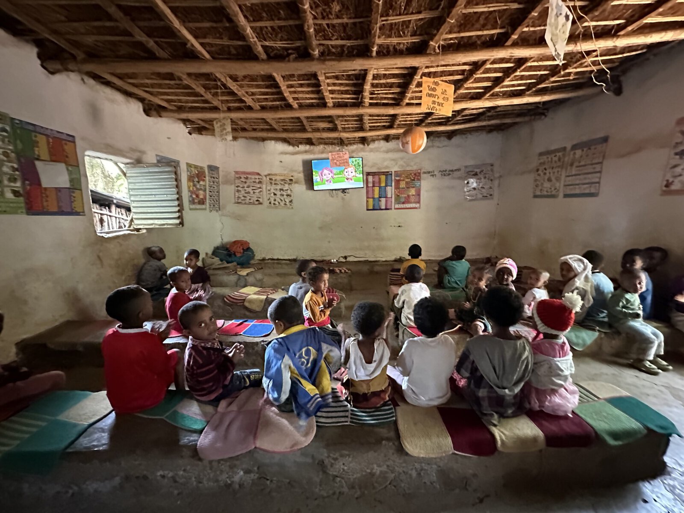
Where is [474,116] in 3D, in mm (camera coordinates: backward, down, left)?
(-5570, -2427, -2294)

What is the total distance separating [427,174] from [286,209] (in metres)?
3.19

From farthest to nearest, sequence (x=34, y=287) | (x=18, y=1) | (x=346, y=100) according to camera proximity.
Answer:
(x=346, y=100), (x=34, y=287), (x=18, y=1)

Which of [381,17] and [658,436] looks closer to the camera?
[658,436]

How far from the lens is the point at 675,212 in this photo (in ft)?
11.2

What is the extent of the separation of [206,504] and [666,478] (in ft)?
8.84

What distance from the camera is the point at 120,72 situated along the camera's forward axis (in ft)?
11.0

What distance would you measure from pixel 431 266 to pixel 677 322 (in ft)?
11.8

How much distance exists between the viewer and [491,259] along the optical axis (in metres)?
6.53

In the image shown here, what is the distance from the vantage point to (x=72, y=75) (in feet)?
11.4

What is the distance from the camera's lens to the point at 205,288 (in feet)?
14.6

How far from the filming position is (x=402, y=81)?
12.8ft

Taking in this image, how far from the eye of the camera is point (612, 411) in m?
2.00

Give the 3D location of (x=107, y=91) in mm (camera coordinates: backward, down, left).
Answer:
(-3930, -2009, 2864)

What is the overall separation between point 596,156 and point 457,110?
6.58 ft

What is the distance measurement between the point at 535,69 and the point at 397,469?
4331mm

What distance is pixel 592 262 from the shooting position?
12.0ft

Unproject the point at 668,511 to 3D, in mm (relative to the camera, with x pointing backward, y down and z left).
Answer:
(-1741, 1377, -1763)

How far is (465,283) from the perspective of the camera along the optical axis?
4.66 m

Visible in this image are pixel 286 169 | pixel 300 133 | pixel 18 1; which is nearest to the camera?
pixel 18 1

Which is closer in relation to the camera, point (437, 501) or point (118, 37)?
point (437, 501)

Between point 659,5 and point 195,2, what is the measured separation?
3620 millimetres

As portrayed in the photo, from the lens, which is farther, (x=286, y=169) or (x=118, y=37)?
(x=286, y=169)
